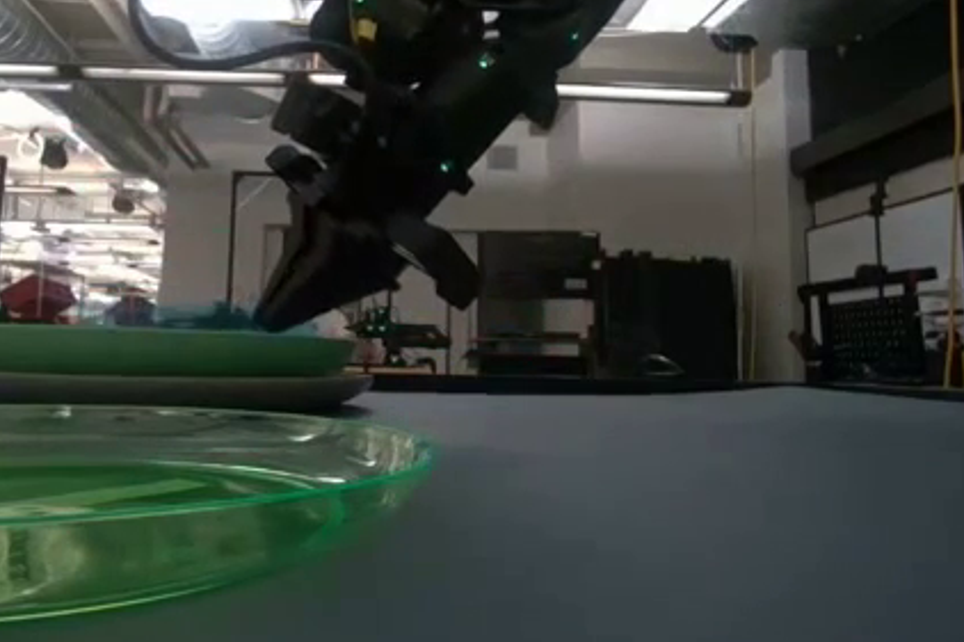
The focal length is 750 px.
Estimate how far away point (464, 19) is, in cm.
44.3
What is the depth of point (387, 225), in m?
0.374
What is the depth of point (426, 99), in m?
0.429
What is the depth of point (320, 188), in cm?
45.0
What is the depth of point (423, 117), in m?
0.417
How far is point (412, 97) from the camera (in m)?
0.437
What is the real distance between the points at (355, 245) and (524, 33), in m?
0.159
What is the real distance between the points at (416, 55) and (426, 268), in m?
0.152
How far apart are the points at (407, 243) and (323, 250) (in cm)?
7.7
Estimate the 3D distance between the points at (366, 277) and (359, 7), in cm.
16.2
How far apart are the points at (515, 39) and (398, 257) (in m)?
0.152
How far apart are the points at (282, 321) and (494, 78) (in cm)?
18.5
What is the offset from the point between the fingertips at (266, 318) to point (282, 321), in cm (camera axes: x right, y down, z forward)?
1.0, 0.1, -0.6
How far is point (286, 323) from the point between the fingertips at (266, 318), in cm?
1.3
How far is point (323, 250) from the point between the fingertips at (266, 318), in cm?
5.6
